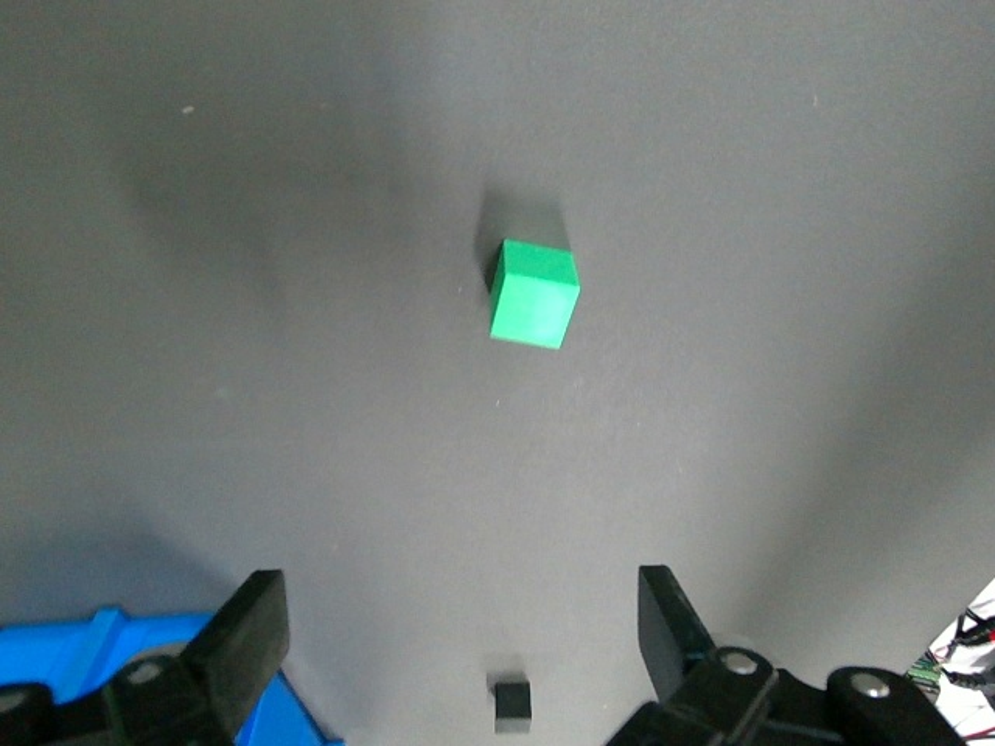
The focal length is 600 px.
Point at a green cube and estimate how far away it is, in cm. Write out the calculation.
Position in the image: (537, 283)
Edge pixels: (525, 342), (544, 248)
Size in the image = √((544 - 525)² + (342 - 248)²) = 96 px
Actual size ≈ 4.6 cm
Distance = focal length · actual size / size in the image = 600 · 4.6 / 96 = 28.8 cm
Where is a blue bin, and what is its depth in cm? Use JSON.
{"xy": [73, 656], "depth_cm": 46.3}
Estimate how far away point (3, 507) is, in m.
0.407
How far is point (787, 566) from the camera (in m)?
0.477
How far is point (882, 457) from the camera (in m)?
0.397
